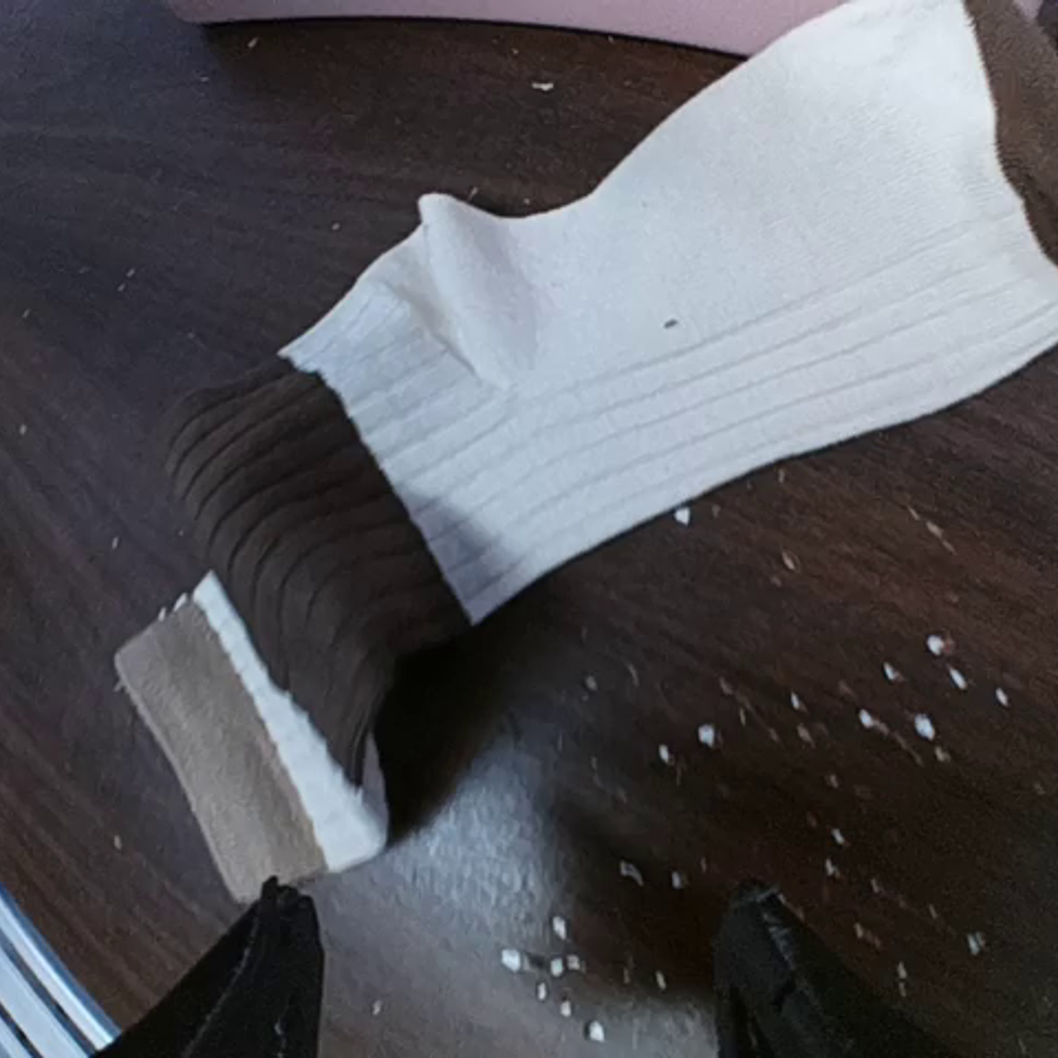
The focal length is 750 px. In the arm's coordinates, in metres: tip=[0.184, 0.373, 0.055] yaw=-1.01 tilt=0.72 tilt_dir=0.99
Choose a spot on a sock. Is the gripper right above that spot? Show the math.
Sock: at (867, 225)
Where the gripper would land: (595, 857)
Offset right in the picture ≈ 0.063 m
Offset up in the picture ≈ 0.114 m
Picture right, in the arm's axes = (cos(yaw), sin(yaw)) = (cos(-1.01), sin(-1.01)) = (0.532, -0.847)
Picture up, in the arm's axes = (-sin(yaw), cos(yaw)) = (0.847, 0.532)
Move = offset right · picture right + offset up · picture up = 0.063 · (0.532, -0.847) + 0.114 · (0.847, 0.532) = (0.130, 0.007) m
Target = tip + move = (0.184, 0.373) + (0.130, 0.007) = (0.314, 0.380) m
Length of the move = √(0.130² + 0.007²) = 0.130 m
Lined up (within 0.02 m)? 0.130 ≥ 0.02, so no
